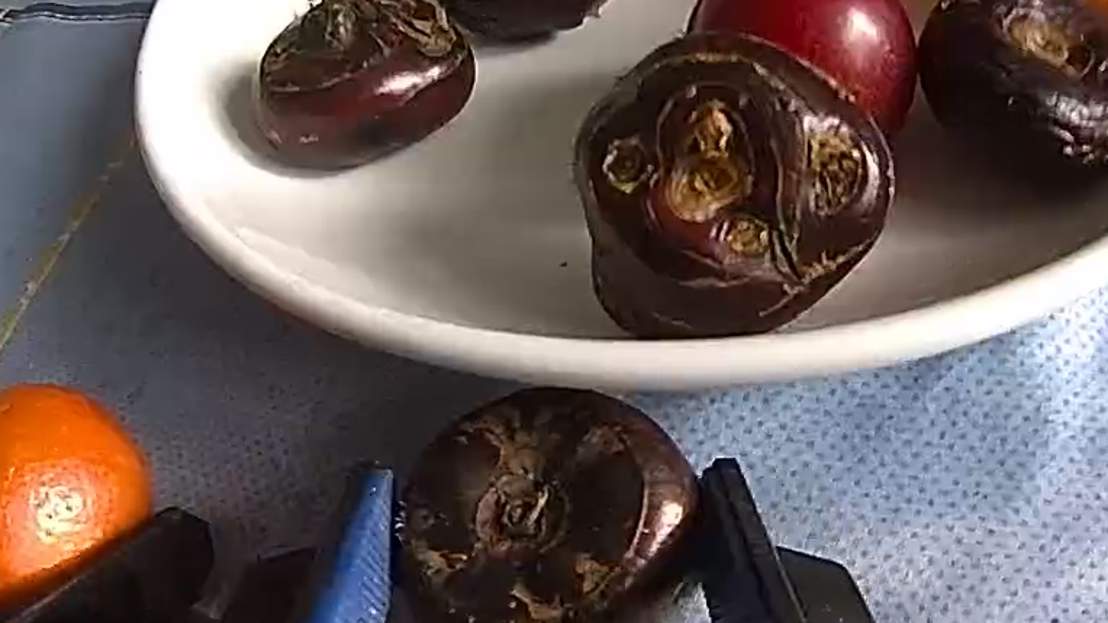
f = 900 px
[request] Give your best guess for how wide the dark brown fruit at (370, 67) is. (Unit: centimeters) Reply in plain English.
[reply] To fit around the dark brown fruit at (370, 67), the fingers should spread 4 cm.
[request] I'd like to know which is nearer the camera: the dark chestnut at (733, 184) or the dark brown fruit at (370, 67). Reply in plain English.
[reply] Between the dark chestnut at (733, 184) and the dark brown fruit at (370, 67), the one closer to the camera is the dark chestnut.
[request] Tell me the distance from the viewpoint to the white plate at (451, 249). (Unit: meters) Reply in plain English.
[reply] In this image, the depth of the white plate at (451, 249) is roughly 0.16 m.
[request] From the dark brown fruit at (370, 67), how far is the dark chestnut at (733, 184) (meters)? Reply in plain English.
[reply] A string stretched from the dark brown fruit at (370, 67) to the dark chestnut at (733, 184) would measure 0.08 m.
